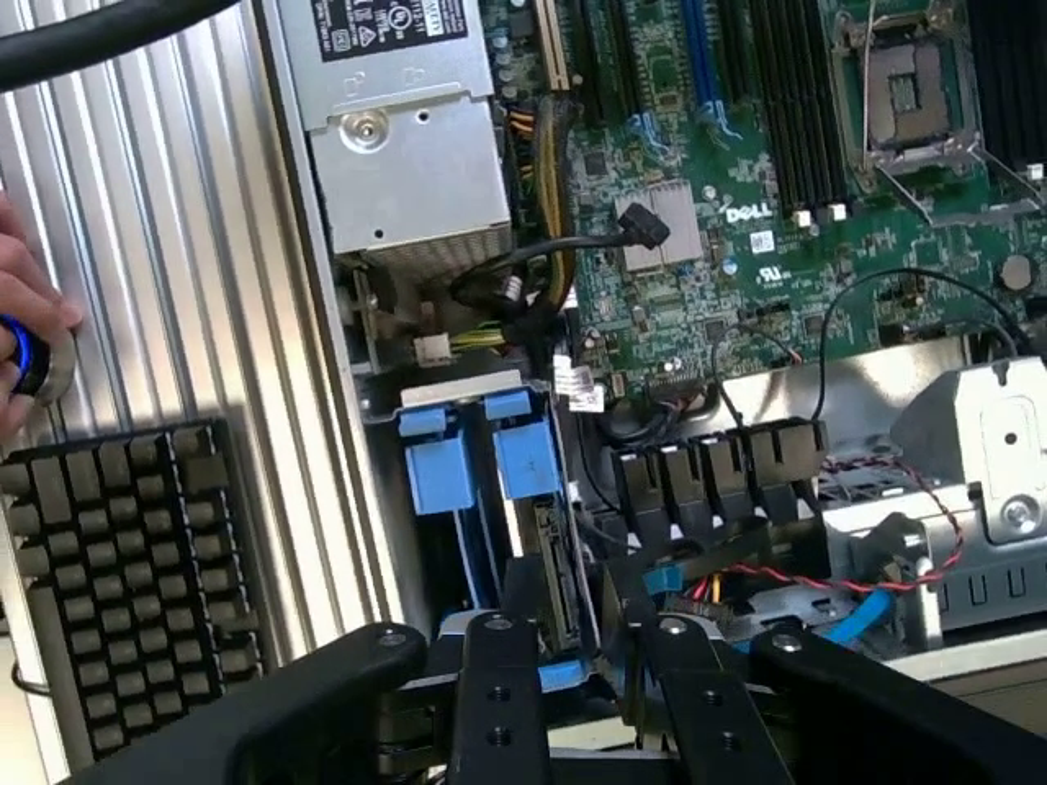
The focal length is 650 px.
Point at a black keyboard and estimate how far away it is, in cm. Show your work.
Position in the image: (128, 530)
Edge pixels: (31, 614), (245, 564)
Apparent size = sqrt((245 - 31)**2 + (614 - 564)**2) = 220 px
Physical size ~ 12.2 cm
Distance from the camera = focal length * physical size / apparent size = 650 * 12.2 / 220 = 36.0 cm
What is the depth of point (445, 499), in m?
0.241
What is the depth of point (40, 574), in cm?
36.4
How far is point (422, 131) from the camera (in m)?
0.221
